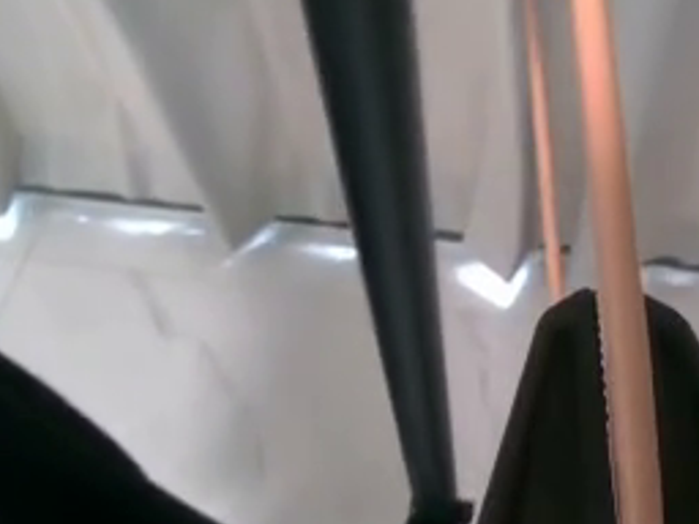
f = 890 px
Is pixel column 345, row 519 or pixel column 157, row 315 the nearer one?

Pixel column 345, row 519.

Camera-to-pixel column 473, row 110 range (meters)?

1.11 m.

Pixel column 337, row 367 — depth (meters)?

1.27 m.

